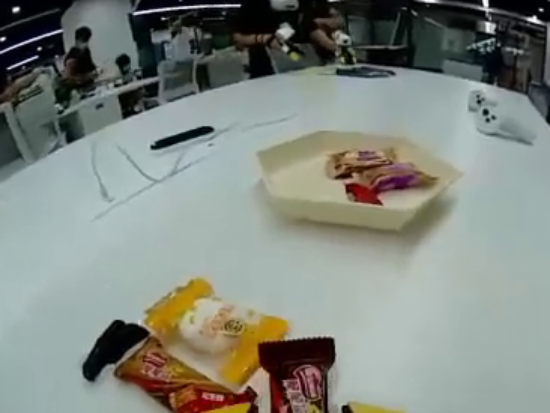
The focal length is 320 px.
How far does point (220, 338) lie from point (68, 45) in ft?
18.716

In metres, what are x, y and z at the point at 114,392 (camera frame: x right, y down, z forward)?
(-0.098, 0.105, 0.147)

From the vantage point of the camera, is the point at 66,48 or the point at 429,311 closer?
the point at 429,311

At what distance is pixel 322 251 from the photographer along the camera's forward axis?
24.6cm

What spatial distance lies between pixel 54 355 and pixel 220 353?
0.433 ft

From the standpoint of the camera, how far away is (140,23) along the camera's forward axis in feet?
10.998

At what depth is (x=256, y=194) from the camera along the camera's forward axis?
34.2cm

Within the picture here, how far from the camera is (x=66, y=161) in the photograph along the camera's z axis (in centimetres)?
61.8

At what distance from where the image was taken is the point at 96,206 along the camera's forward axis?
1.220 ft

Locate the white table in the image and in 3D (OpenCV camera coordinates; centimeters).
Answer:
(526, 323), at (17.1, 7.3, 15.5)

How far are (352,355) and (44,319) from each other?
0.795 feet

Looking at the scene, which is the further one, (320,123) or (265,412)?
(320,123)

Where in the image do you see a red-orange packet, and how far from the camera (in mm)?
[170, 380], 143 mm

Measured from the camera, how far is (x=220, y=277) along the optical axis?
0.758 ft

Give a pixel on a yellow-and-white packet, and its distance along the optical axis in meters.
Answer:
(215, 323), 0.177 meters

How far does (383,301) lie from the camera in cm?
19.4

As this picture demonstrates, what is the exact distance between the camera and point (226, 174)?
0.398m

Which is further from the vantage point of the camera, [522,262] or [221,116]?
[221,116]

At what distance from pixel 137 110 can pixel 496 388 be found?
11.047 feet

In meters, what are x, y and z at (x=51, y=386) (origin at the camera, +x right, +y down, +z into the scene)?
(-0.153, 0.111, 0.147)
